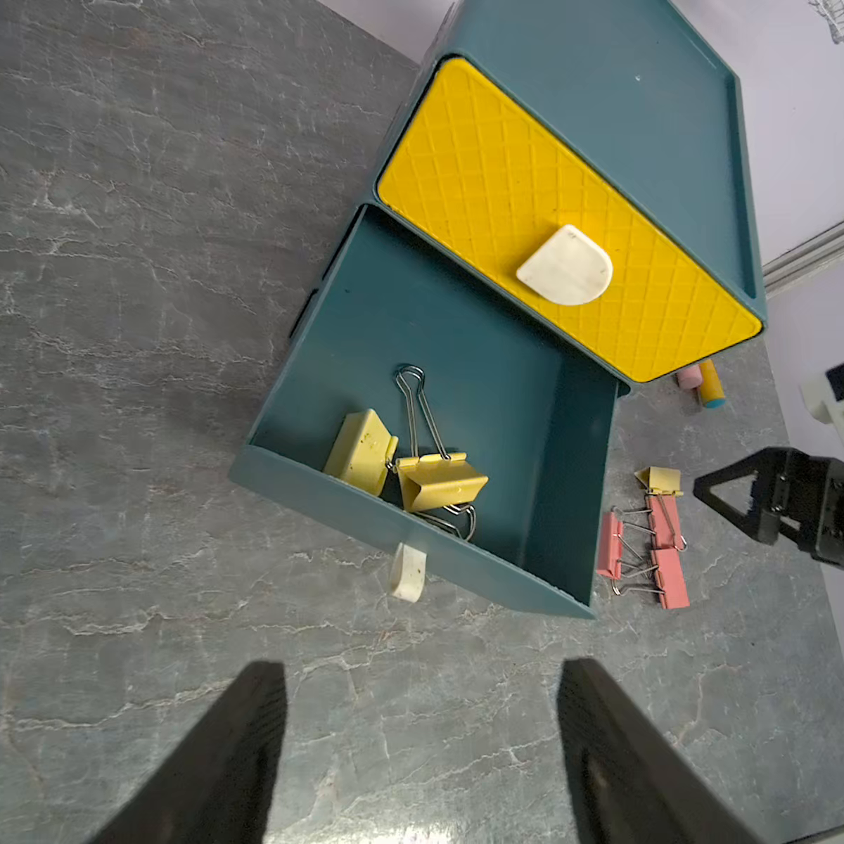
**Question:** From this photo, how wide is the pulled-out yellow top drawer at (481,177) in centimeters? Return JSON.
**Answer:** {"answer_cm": 6.4}

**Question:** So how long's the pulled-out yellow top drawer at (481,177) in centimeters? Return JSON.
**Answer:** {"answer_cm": 17.7}

